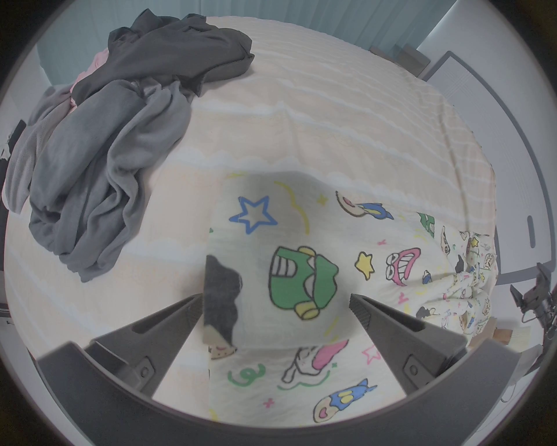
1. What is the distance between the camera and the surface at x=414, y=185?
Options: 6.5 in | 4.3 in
6.5 in
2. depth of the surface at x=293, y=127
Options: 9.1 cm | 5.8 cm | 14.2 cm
14.2 cm
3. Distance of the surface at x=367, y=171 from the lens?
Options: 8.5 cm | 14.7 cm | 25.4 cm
14.7 cm
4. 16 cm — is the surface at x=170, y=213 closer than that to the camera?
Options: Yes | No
Yes
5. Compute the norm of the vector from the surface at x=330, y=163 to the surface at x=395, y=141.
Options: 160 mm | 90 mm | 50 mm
160 mm
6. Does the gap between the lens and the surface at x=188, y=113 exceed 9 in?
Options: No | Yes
No
